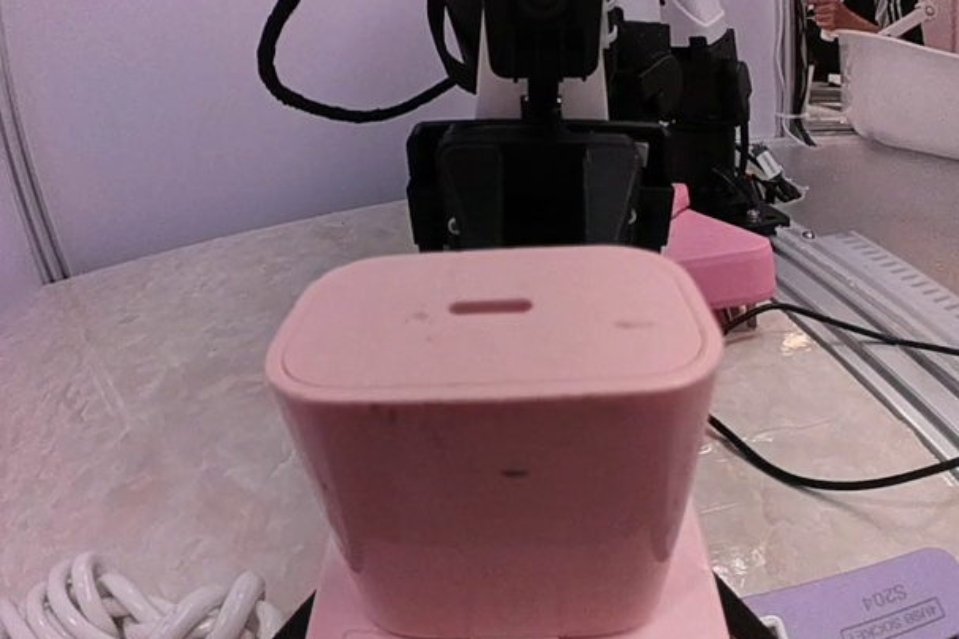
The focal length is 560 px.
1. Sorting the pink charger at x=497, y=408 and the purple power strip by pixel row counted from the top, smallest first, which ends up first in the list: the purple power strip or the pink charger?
the pink charger
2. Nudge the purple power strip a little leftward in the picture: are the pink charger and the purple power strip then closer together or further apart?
closer together
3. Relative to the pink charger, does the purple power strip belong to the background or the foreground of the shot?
the background
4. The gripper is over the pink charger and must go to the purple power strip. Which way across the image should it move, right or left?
right
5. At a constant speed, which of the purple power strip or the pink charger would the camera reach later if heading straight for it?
the purple power strip
